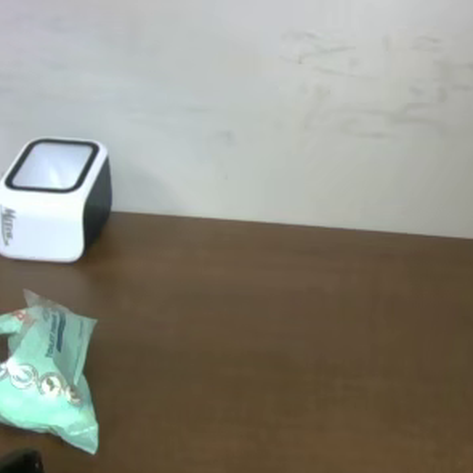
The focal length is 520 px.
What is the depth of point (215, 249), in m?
0.55
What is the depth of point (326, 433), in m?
0.33
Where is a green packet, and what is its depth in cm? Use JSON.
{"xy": [32, 395], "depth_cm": 29.7}
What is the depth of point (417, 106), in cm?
55.8
